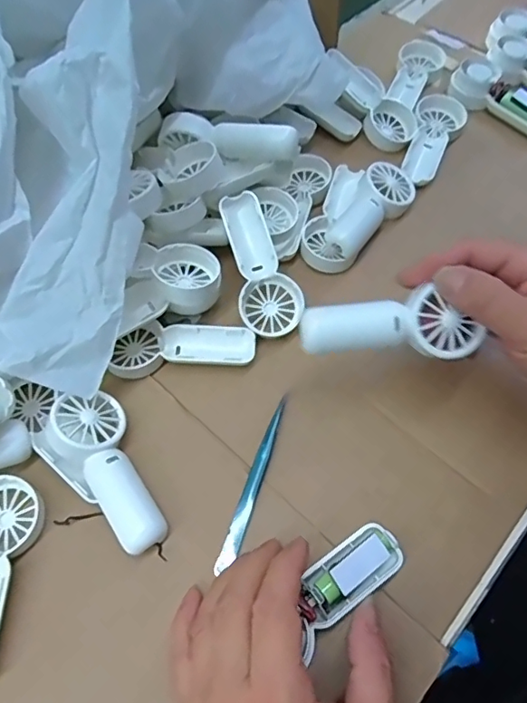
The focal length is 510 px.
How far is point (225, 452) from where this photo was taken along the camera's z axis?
1.132 ft

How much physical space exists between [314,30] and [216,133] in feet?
0.346

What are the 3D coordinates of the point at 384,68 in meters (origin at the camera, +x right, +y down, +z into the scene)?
(0.149, -0.348, 0.627)

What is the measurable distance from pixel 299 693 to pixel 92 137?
0.299 meters

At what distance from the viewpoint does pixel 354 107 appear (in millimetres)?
480

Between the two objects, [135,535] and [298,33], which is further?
[298,33]

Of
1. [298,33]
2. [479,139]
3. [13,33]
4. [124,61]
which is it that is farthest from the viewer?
[479,139]

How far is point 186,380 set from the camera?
370 millimetres

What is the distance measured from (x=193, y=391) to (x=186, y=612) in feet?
0.468

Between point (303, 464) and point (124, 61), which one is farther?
point (303, 464)

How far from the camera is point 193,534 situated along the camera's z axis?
0.318 m

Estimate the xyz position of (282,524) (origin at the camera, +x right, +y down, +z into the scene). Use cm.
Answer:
(1.2, 10.9, 32.1)

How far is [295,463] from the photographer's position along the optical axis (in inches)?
13.47

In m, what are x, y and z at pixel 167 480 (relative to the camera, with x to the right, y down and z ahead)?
(-0.063, 0.086, 0.338)

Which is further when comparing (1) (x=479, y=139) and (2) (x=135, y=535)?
(1) (x=479, y=139)

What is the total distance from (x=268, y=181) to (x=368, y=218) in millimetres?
88

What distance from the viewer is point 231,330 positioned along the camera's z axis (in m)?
0.376

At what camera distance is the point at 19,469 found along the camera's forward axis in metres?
0.326

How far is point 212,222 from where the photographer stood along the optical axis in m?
0.412

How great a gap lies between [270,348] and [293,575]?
6.47 inches

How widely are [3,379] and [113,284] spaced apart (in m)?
0.092

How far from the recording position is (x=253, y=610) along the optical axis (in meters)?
0.246

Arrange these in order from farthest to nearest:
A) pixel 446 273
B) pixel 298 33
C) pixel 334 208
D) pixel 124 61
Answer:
pixel 334 208
pixel 298 33
pixel 446 273
pixel 124 61
